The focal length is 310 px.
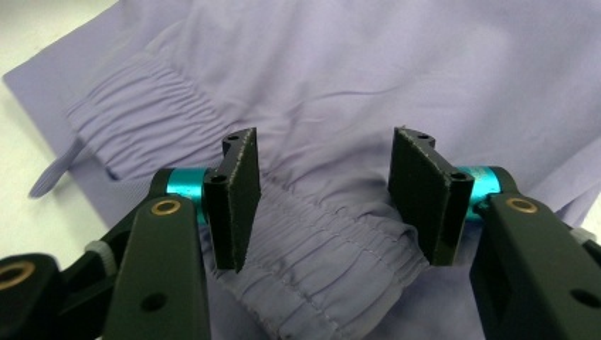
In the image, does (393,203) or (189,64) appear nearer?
(393,203)

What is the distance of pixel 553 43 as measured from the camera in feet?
0.444

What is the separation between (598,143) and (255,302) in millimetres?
127

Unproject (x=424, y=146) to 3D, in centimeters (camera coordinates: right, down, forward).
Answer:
(3.7, -0.7, 9.1)

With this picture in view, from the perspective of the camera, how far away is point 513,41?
0.141 m

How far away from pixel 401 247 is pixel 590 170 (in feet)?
0.226

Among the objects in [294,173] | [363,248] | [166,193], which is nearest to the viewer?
[166,193]

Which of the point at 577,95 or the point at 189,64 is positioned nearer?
the point at 577,95

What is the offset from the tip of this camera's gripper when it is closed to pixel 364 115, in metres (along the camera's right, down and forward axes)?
(0.020, -0.030, 0.023)

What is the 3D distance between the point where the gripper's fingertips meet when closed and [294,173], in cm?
1.8

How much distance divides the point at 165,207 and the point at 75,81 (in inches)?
5.34

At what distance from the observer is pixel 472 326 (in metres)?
0.091

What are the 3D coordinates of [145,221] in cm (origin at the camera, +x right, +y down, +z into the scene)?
(-3.3, 1.1, 6.6)

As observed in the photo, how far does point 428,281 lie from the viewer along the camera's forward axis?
3.86 inches

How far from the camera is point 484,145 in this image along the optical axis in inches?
4.72

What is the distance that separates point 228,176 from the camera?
0.079 m

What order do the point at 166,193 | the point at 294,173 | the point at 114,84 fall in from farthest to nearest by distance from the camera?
the point at 114,84 → the point at 294,173 → the point at 166,193

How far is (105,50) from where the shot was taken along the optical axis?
6.68 inches

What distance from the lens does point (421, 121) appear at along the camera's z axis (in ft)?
0.425

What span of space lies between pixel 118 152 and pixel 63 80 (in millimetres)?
68

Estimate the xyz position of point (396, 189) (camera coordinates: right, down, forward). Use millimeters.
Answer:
(33, 7, 106)

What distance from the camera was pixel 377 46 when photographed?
0.505 feet

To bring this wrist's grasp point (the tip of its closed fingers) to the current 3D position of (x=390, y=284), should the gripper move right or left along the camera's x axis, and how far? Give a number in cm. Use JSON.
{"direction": "right", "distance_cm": 1.9}

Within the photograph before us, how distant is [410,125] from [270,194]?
6.5 centimetres

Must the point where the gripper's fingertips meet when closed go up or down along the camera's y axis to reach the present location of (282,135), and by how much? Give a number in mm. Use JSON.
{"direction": "up", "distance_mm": 22}

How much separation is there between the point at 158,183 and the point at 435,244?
0.247 ft

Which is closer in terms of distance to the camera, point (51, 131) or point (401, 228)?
point (401, 228)
